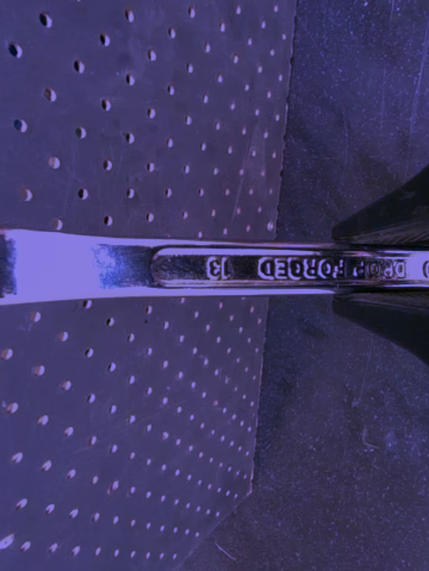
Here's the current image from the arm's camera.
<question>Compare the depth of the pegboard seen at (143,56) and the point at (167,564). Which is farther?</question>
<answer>point at (167,564)</answer>
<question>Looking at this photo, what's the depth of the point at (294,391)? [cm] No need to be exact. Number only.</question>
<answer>33</answer>
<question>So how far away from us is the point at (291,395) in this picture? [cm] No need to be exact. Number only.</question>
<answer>34</answer>
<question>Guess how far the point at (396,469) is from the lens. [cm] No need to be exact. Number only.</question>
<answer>30</answer>
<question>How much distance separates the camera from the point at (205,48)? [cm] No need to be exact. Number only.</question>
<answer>21</answer>
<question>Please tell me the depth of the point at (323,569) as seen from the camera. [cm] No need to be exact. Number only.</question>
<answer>36</answer>
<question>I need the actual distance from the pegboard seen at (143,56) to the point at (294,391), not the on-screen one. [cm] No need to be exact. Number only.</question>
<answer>27</answer>
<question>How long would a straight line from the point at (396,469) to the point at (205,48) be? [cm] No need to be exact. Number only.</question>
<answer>32</answer>
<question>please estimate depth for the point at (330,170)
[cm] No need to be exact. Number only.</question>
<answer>28</answer>
